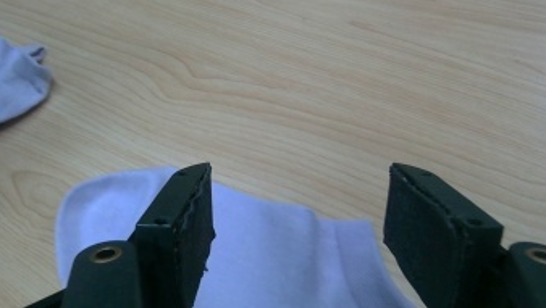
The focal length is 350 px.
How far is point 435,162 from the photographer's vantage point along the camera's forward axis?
0.607 feet

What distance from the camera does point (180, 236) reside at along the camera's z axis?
69 millimetres

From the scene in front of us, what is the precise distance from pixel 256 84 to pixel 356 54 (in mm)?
74

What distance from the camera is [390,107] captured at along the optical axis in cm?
21.2

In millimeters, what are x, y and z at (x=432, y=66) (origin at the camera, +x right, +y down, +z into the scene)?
(104, -57, 232)

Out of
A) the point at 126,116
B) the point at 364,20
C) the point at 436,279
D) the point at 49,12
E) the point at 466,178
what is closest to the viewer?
the point at 436,279

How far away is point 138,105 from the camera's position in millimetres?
230

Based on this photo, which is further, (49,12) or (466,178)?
(49,12)

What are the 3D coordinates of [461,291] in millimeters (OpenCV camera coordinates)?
(38, 28, 70)

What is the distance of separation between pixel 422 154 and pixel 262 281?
10.8cm

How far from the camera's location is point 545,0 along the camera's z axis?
0.883 ft

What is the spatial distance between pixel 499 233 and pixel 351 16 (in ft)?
0.788

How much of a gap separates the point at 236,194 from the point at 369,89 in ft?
0.359

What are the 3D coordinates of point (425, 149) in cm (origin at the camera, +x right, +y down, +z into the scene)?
(8.3, -0.3, 19.0)

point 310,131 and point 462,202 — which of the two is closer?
point 462,202

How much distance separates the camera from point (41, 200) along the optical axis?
0.188 meters

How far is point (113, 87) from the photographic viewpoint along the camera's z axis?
0.799ft

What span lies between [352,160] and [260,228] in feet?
0.206

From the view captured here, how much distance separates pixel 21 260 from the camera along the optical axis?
0.167m

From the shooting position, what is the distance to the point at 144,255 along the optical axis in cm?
6.8

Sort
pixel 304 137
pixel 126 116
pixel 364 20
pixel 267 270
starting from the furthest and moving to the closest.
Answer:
pixel 364 20 → pixel 126 116 → pixel 304 137 → pixel 267 270

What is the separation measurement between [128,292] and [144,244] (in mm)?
13

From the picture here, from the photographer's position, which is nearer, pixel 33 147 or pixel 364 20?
pixel 33 147
